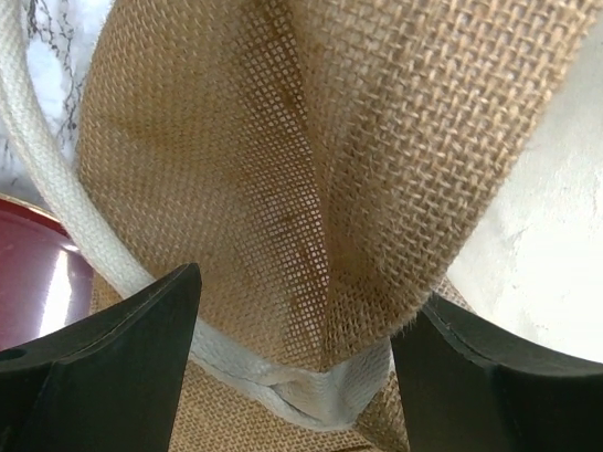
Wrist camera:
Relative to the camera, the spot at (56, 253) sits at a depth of 24 cm.
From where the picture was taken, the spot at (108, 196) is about 16 cm away.
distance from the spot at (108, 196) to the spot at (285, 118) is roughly 7 cm
